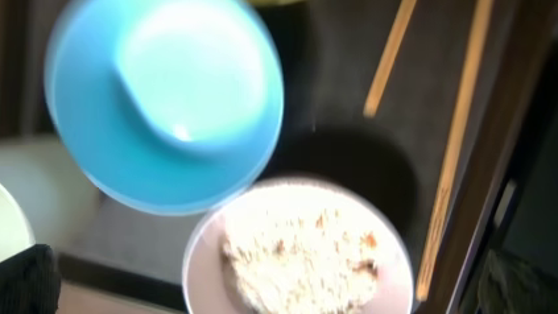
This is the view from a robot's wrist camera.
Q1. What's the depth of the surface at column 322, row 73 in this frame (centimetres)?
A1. 24.2

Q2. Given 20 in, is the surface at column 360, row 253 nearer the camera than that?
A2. Yes

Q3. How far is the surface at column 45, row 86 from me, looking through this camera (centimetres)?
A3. 25.8

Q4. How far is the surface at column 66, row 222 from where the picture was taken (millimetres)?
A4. 225

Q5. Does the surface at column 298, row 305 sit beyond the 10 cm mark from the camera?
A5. Yes

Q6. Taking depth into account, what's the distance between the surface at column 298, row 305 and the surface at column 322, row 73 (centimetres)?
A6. 14.0

